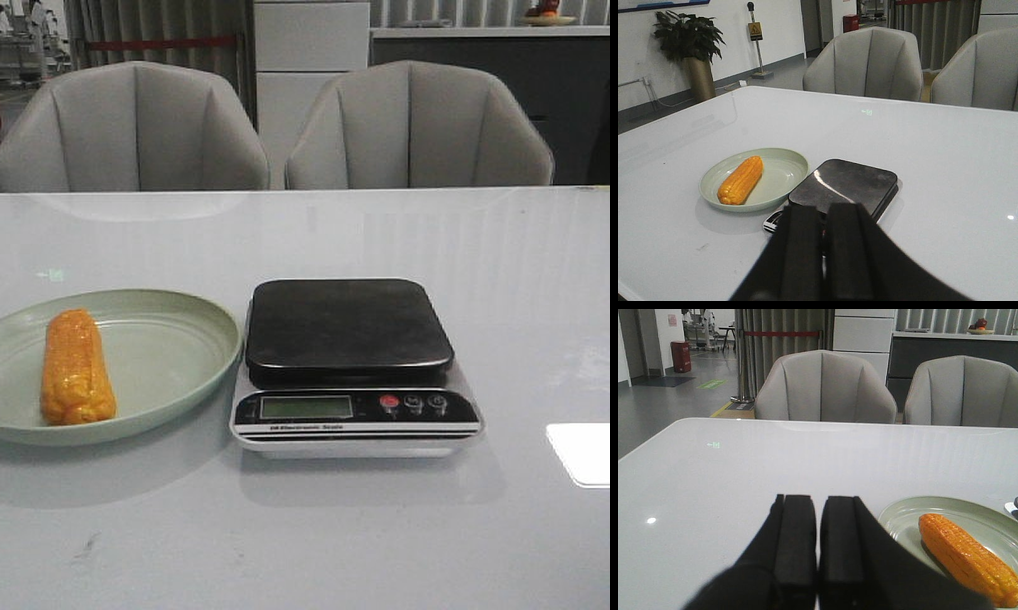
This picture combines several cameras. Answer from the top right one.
Taking pixel (826, 207) as the reference, how far behind it is pixel (989, 93) in depth in centimetres? Answer in JSON.
Answer:
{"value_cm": 59.7}
So how far away from us is the scale at (849, 182) in this picture in centimetres? Answer in JSON.
Answer:
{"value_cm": 48.8}
Verify: pixel (879, 153) has smaller depth from the camera than pixel (739, 200). Answer in JSON.
Answer:
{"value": false}
